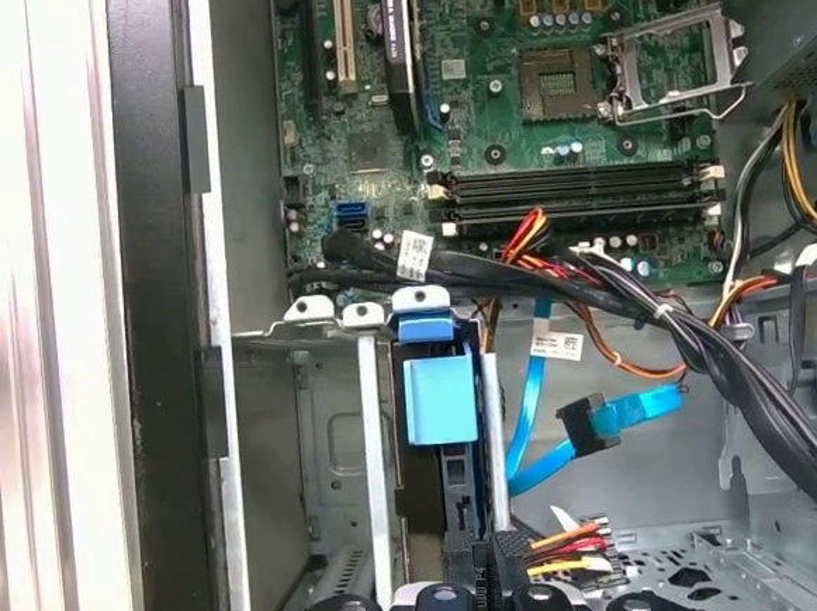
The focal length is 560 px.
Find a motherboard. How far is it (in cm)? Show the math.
Pixel: (442, 118)
Opposite edges: (281, 143), (715, 143)
Apparent size = 715 − 281 = 434 px
True size ≈ 24.1 cm
Distance from the camera = focal length × true size ÷ apparent size = 560 × 24.1 ÷ 434 = 31.1 cm
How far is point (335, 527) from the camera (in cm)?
31.9
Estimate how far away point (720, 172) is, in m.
0.294
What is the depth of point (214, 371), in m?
0.157
